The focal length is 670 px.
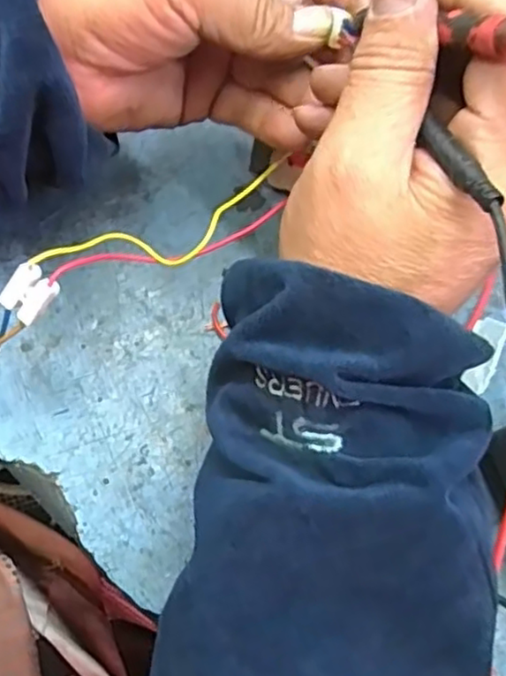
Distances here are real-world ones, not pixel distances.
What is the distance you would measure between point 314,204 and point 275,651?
0.472 ft

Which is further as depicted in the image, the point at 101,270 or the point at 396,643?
the point at 101,270

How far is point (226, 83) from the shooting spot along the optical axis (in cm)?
30.9

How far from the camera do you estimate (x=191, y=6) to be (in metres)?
0.256

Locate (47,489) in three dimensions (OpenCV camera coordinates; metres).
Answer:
(-0.099, 0.073, 0.310)

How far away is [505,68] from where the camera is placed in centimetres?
20.8

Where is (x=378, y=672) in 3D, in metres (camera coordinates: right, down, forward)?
(0.040, 0.108, 0.215)

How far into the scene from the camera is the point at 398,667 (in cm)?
21.8

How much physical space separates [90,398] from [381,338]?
16.6cm

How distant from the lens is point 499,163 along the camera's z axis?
209mm

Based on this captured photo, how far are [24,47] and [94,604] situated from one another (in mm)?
379

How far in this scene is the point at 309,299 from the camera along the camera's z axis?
0.218 m

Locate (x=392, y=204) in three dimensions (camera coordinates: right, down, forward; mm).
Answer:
(41, -39, 212)

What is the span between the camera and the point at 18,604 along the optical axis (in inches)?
14.18

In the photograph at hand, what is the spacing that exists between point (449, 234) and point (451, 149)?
25 mm

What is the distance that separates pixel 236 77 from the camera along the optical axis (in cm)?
30.4

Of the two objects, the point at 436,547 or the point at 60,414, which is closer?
the point at 436,547

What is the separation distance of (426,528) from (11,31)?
222 mm

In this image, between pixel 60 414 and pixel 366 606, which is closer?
pixel 366 606

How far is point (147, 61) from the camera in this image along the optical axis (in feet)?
0.897

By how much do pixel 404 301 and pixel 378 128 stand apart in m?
0.053
